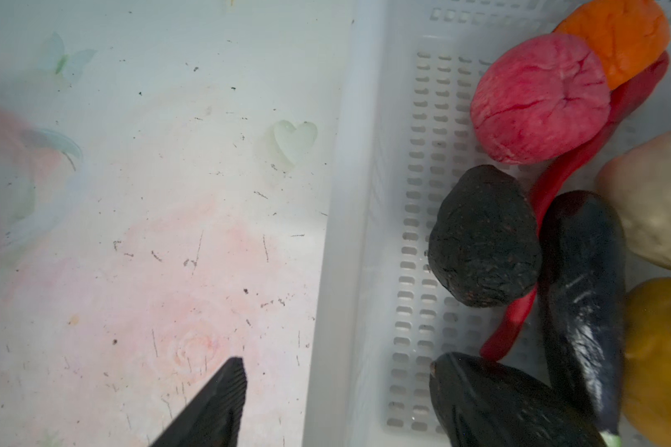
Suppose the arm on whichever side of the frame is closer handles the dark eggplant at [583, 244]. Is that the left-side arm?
No
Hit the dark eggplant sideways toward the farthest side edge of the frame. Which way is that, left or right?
Left
